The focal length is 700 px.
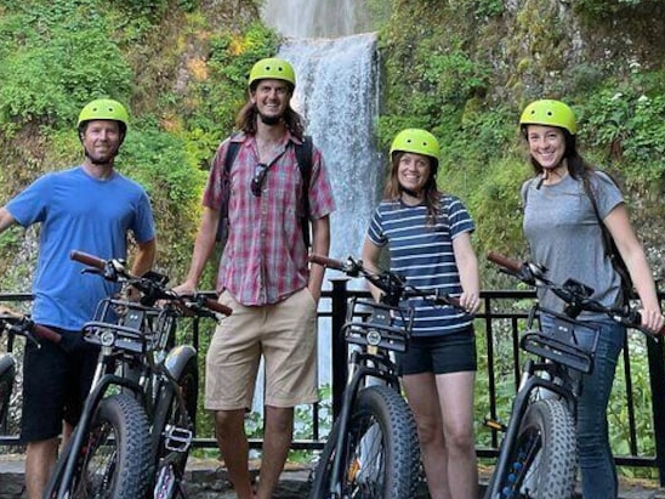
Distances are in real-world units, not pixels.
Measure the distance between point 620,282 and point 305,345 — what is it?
1.60 meters

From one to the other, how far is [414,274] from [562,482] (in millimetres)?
1295

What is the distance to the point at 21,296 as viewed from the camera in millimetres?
4665

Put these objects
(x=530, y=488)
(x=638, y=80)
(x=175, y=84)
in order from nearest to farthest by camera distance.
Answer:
(x=530, y=488) → (x=638, y=80) → (x=175, y=84)

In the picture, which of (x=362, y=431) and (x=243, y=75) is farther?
(x=243, y=75)

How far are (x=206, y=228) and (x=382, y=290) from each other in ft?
3.83

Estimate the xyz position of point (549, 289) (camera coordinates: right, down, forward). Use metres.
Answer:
(0.95, 0.18, 3.03)

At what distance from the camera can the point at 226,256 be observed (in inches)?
147

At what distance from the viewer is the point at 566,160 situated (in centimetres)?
317

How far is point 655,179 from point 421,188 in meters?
8.69

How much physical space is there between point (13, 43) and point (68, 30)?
3.69 ft

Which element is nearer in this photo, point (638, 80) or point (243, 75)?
point (638, 80)

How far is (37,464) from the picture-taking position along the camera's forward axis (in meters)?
3.64

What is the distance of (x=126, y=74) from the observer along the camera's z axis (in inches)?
582

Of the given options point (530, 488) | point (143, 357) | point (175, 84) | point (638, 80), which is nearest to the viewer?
point (530, 488)

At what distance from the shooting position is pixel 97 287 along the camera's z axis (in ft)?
12.2

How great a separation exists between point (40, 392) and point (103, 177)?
117 centimetres

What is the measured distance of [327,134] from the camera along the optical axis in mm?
16504

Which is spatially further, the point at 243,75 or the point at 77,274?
the point at 243,75

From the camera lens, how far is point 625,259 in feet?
9.75

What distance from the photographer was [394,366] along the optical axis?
325 centimetres

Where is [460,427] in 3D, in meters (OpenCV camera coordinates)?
(0.60, 0.84, 3.23)

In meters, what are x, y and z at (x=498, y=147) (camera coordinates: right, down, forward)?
(3.24, -1.99, 13.57)
